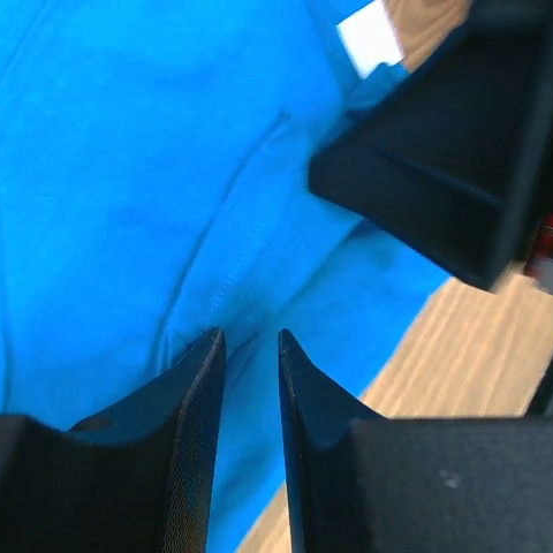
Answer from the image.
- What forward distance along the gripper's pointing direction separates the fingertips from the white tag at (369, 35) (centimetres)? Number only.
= 11.3
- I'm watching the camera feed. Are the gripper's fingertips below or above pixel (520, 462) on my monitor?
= above
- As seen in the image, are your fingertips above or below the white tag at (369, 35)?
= below
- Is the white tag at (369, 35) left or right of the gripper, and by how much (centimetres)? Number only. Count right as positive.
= +4.8
